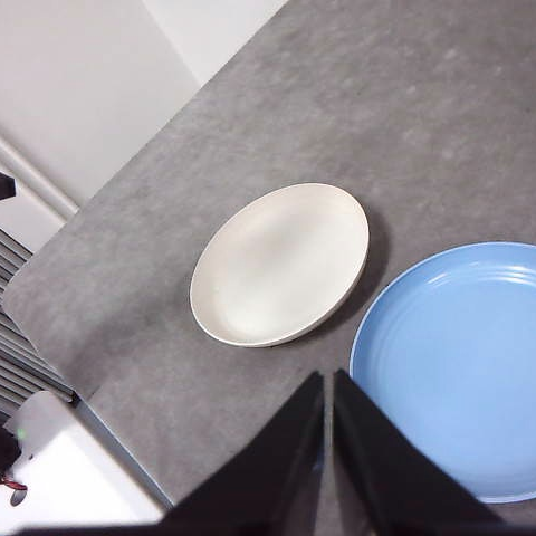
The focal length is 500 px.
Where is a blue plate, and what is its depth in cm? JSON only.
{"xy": [499, 352], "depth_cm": 37.4}
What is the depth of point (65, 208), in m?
1.40
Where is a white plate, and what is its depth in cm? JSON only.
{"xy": [284, 262], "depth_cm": 52.8}
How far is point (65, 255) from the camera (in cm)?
71.4
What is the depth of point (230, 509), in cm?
6.9
